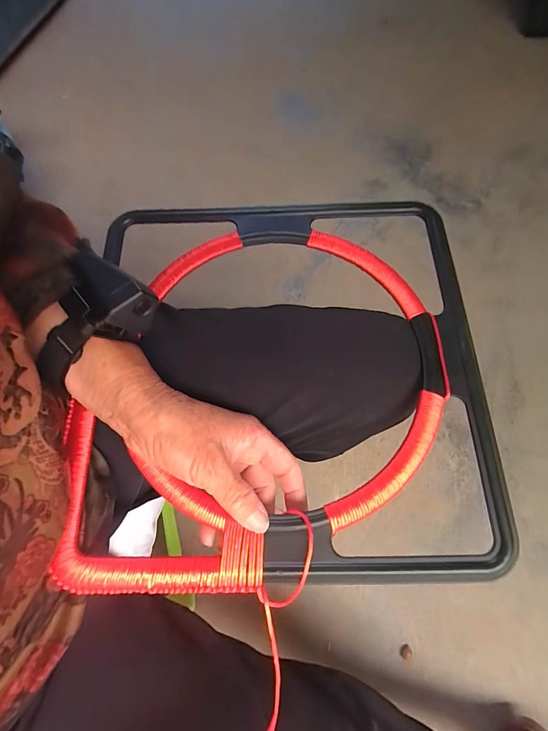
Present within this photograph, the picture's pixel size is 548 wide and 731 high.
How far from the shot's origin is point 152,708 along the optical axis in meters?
0.281

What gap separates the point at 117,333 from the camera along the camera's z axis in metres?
0.238

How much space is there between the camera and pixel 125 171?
1.407m

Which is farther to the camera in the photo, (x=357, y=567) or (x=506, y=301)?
(x=506, y=301)

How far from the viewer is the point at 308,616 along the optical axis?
0.592m

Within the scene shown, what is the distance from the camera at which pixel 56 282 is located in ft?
0.815

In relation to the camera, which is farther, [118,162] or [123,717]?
[118,162]

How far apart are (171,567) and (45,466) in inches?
4.35

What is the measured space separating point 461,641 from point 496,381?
20.03 inches

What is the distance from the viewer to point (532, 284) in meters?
0.804

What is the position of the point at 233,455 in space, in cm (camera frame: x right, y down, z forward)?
(-3.0, 6.8, 25.3)

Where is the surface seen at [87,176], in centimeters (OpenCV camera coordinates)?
(-83.7, -84.7, 151.6)

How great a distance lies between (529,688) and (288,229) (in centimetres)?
81.6

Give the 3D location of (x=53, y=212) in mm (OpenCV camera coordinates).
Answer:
(-188, -131, 288)

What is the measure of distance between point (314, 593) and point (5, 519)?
57.4cm

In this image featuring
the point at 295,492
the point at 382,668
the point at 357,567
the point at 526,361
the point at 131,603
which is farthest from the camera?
the point at 526,361

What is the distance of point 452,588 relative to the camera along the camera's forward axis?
24.52 inches

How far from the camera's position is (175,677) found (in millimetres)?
303

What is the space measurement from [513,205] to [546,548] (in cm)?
86.0

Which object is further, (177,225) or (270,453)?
(177,225)

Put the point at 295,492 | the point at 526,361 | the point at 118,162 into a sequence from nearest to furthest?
the point at 295,492 → the point at 526,361 → the point at 118,162

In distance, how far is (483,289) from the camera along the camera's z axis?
84.3 cm

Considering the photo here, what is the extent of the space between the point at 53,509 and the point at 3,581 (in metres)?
0.042
